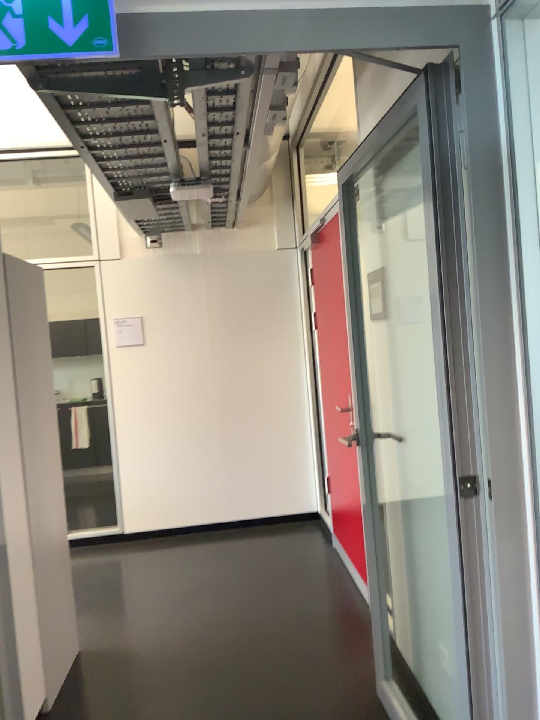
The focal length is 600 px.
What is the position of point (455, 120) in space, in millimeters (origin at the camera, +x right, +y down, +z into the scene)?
(435, -559, 1419)

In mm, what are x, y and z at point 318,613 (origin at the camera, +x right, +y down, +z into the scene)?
(243, 1327, 3129)

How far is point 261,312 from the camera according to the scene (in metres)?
4.64

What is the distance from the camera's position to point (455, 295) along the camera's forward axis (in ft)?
4.83

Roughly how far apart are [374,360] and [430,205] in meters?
1.09

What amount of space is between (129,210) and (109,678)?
2.52 metres

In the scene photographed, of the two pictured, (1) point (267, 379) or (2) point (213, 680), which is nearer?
(2) point (213, 680)

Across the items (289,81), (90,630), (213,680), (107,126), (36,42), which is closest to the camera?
(36,42)

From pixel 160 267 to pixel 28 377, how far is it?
7.20ft

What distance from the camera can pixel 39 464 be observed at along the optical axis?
2602 mm

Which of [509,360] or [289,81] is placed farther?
[289,81]

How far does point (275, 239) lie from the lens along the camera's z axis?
4633mm

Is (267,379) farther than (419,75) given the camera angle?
Yes

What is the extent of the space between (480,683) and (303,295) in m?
3.41

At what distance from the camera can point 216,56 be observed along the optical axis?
1.33 metres

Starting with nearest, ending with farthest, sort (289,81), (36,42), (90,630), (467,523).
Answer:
(36,42) < (467,523) < (289,81) < (90,630)

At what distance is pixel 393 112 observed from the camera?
1.65 meters

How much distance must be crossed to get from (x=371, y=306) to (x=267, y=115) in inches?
33.8

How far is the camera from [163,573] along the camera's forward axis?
3.88 meters

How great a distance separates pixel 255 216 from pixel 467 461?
11.5 ft

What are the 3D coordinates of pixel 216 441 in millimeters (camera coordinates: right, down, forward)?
(-419, 643, 4625)

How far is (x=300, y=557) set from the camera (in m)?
3.98

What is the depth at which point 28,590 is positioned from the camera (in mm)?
2271
